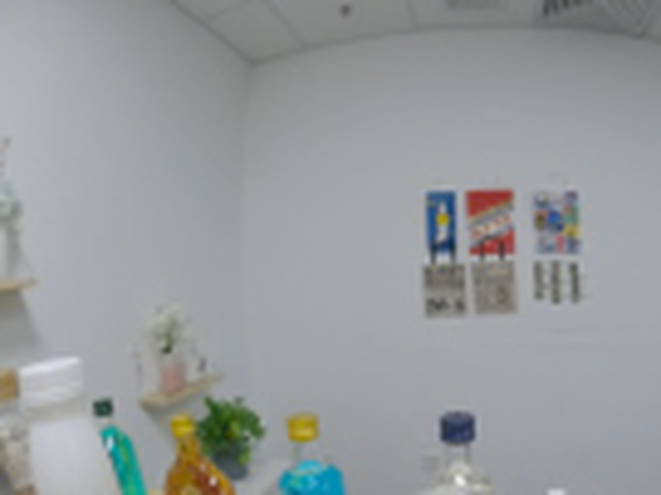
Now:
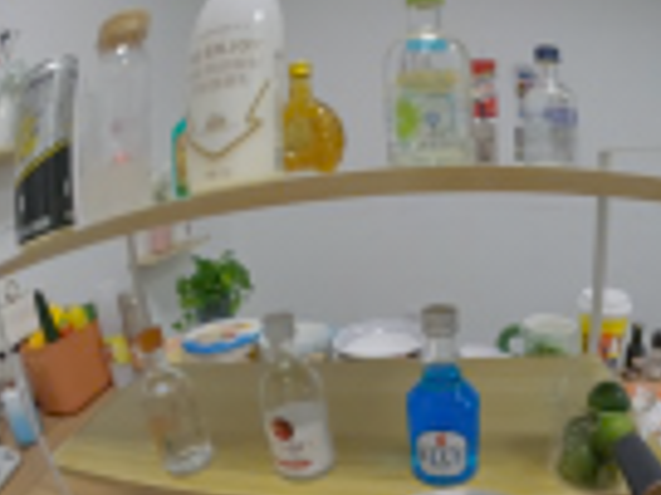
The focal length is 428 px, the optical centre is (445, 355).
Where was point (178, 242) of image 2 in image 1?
[191, 381]
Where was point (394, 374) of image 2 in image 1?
out of view
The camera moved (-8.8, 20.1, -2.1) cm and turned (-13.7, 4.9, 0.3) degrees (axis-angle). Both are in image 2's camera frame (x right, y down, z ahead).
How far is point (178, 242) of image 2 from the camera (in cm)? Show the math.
In image 1: (191, 381)
Lens distortion: too large to triangulate
Estimated depth ≈ 133.1 cm
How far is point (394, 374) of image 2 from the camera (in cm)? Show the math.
In image 1: out of view, so can't triangulate
Estimated depth ≈ 37.4 cm
